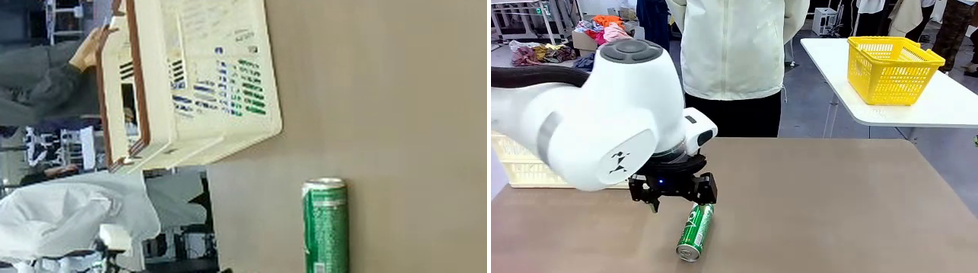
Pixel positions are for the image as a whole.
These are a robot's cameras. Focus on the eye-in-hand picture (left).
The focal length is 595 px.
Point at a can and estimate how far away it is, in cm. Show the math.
Position in the image: (328, 234)
Edges: (303, 236), (347, 235)
Apparent span = √((347 - 303)² + (236 - 235)²) = 44 px
Actual span ≈ 5.1 cm
Distance = focal length × actual span / apparent span = 595 × 5.1 / 44 = 69.0 cm
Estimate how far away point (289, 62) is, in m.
0.785
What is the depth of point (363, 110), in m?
0.630
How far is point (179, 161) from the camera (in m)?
1.005
